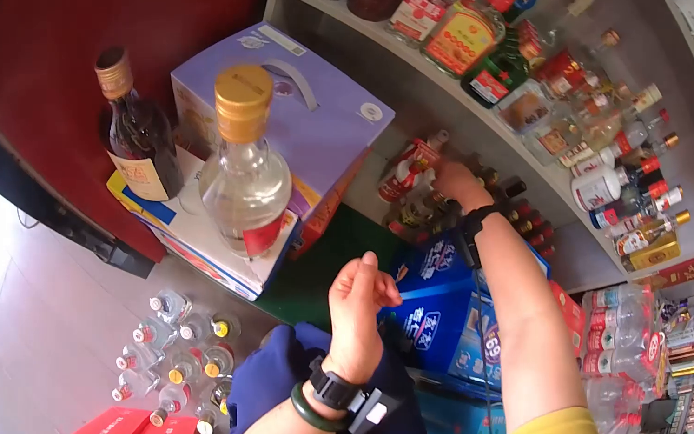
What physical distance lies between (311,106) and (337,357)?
0.943ft

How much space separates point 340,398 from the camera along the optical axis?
24.7cm

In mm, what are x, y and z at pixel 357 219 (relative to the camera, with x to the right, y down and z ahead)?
(26, 7, 735)

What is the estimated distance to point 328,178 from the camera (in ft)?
1.02

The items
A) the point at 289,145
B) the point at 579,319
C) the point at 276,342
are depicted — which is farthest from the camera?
the point at 579,319

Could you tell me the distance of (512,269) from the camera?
0.925 feet

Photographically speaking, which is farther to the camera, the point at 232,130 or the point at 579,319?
the point at 579,319

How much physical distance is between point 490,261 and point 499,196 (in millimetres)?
491

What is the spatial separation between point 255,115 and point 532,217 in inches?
33.67

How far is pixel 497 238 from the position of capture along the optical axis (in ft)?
1.05

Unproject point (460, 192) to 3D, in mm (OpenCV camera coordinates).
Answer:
(167, -36, 398)

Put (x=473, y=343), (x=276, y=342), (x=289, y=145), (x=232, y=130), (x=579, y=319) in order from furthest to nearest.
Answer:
(x=579, y=319) → (x=473, y=343) → (x=276, y=342) → (x=289, y=145) → (x=232, y=130)

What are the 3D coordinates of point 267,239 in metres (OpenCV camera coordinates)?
(-0.079, 0.022, 0.278)

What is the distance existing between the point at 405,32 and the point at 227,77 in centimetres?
31.1

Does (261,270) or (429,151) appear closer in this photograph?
(261,270)

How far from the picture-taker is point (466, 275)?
0.43m

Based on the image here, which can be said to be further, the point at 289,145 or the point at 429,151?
the point at 429,151

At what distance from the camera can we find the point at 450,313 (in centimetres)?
42.5

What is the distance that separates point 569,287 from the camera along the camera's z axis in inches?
26.65

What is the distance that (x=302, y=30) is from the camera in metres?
0.59

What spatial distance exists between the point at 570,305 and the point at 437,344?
38.4 centimetres

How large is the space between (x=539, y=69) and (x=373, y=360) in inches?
21.60

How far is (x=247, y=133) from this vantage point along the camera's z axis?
13.6cm
